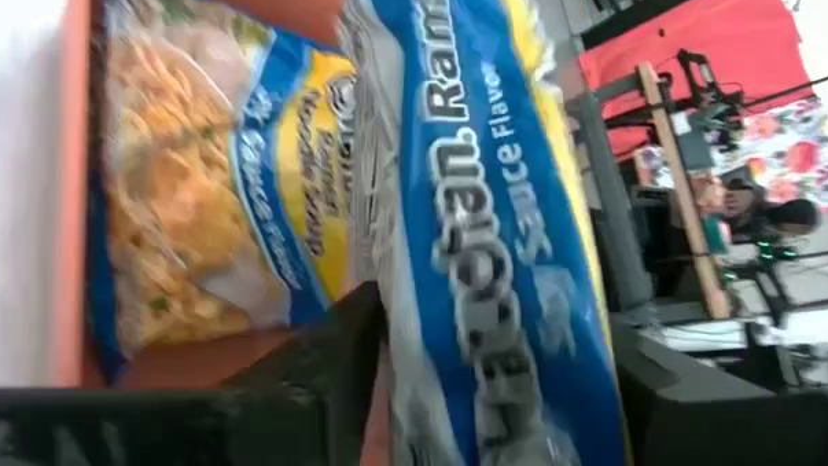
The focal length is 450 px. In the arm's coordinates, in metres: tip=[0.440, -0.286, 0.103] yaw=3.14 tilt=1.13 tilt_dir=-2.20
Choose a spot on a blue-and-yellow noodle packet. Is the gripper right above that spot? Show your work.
Blue-and-yellow noodle packet: at (486, 206)
Where the gripper would land: (287, 332)
Offset right in the picture ~ -0.030 m, ignoring height (the point only appears right of the landing spot because of the viewpoint)
Offset up in the picture ~ 0.004 m
Picture right, in the arm's axes = (cos(yaw), sin(yaw)) = (cos(3.14), sin(3.14)) = (-1.000, 0.002)
Picture up, in the arm's axes = (-sin(yaw), cos(yaw)) = (-0.002, -1.000)
Move = offset right * picture right + offset up * picture up = -0.030 * (-1.000, 0.002) + 0.004 * (-0.002, -1.000) = (0.030, -0.004) m
Target = tip + move = (0.440, -0.286) + (0.030, -0.004) = (0.470, -0.290) m
Length of the move = sqrt(0.030**2 + (-0.004)**2) = 0.030 m
Lined up (within 0.02 m)? 0.030 >= 0.02, so no
